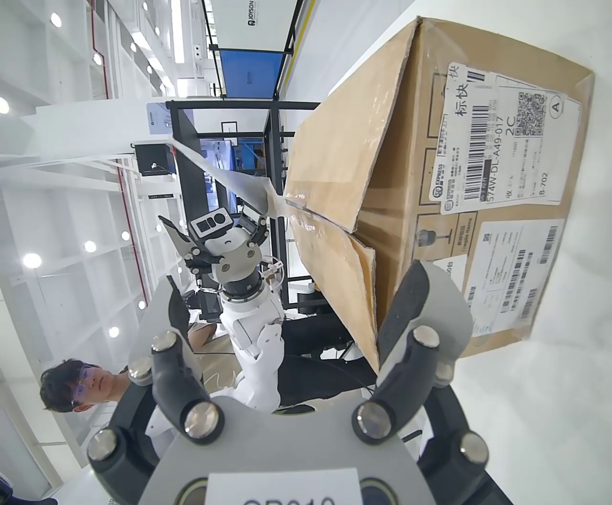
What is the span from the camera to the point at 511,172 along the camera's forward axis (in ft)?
0.490

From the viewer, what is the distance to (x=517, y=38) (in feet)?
0.605

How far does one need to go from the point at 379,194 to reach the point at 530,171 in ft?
0.358

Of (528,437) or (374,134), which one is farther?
(528,437)

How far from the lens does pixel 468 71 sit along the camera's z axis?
0.122 meters

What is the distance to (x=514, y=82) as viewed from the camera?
12.9 cm

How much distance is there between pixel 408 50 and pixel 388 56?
18 mm

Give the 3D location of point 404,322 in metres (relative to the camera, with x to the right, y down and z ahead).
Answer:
(0.037, 0.026, 0.082)

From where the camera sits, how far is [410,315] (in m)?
0.081

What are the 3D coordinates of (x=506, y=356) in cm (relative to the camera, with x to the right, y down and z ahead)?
(22.5, 11.5, 23.9)

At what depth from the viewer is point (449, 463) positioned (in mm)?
58

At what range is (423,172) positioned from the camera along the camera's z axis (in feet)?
0.451

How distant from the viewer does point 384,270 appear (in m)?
0.166

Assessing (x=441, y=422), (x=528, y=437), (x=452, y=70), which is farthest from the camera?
(x=528, y=437)

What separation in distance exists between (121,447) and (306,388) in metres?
0.874

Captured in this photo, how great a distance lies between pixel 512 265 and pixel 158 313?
0.242 m

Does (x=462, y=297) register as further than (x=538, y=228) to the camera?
No

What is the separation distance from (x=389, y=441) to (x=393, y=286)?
0.376 feet

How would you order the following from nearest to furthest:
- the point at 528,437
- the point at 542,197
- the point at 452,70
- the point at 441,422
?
the point at 441,422 → the point at 452,70 → the point at 542,197 → the point at 528,437

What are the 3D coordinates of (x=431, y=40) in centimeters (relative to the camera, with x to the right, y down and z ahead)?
(7.0, -11.2, 11.3)

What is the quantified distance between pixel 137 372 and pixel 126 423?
0.048ft

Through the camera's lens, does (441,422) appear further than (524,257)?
No

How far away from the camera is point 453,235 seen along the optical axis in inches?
6.14
